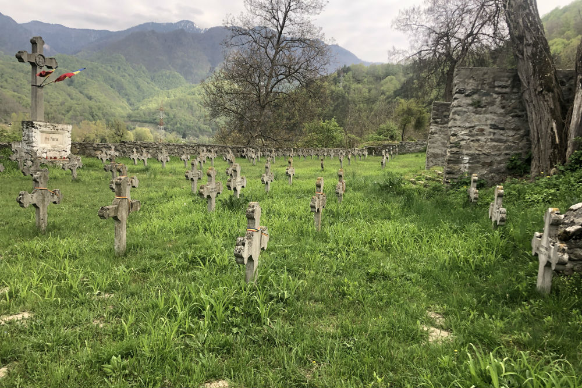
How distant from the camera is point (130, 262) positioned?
3664mm

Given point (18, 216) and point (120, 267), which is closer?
point (120, 267)

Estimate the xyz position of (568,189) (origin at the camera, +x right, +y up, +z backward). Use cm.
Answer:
(461, 8, -495)

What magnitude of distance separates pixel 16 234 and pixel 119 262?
220cm

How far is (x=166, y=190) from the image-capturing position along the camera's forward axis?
841 centimetres

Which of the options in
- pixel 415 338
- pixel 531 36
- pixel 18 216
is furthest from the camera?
pixel 531 36

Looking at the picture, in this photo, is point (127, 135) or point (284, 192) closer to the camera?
point (284, 192)

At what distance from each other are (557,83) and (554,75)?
0.19 meters

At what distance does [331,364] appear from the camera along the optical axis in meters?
2.08

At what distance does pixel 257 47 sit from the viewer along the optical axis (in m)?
23.8

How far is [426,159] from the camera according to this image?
1245cm

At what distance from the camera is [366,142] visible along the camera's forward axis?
35.3 m

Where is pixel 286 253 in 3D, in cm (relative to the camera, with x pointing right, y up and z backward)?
(-7, -80, -397)

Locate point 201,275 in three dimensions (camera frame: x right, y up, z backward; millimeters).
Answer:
(-973, -887, -3248)

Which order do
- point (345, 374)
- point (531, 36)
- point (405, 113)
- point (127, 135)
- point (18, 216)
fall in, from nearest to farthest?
point (345, 374) < point (18, 216) < point (531, 36) < point (405, 113) < point (127, 135)

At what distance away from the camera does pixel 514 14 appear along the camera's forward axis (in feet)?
22.8

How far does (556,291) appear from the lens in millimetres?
2799

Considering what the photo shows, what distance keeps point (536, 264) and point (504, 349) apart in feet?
5.14

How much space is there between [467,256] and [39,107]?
1558cm

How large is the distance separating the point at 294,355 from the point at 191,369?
713mm

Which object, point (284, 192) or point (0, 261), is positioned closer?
point (0, 261)

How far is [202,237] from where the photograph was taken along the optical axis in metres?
4.39

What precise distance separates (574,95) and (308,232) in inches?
266
